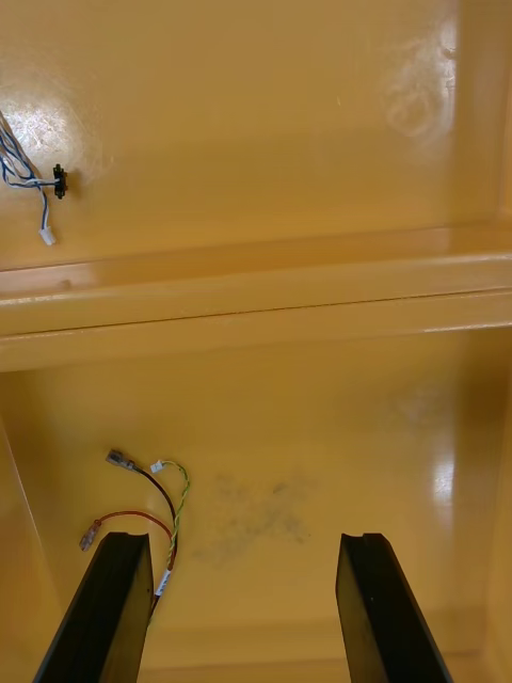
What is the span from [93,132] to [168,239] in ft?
0.196

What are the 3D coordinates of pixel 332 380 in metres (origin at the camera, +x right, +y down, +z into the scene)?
(0.048, 0.022, 0.239)

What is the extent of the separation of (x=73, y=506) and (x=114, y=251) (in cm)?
16.5

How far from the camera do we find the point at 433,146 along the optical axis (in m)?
0.201

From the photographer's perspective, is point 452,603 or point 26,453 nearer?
point 26,453

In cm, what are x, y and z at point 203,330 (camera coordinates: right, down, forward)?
(-1.7, -0.4, 16.3)

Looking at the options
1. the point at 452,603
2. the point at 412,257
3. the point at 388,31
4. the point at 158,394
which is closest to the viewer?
the point at 412,257

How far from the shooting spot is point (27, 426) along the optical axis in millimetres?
249

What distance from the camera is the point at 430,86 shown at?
0.634 ft

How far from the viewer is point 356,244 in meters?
0.198

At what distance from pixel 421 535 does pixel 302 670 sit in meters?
0.140

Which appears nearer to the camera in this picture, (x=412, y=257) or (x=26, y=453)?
(x=412, y=257)

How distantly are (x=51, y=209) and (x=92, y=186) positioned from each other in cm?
2.4

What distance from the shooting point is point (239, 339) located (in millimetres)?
164

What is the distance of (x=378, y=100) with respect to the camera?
195 millimetres

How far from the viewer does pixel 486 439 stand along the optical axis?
0.251 meters

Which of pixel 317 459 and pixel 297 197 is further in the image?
pixel 317 459

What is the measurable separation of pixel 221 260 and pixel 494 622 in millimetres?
305

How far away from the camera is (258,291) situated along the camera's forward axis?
0.520 ft

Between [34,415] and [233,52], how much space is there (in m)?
0.219

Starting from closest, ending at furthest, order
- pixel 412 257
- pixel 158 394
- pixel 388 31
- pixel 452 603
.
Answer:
pixel 412 257, pixel 388 31, pixel 158 394, pixel 452 603

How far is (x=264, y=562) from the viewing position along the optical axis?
280 mm

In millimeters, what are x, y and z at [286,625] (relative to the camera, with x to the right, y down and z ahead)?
(28, 203, 298)
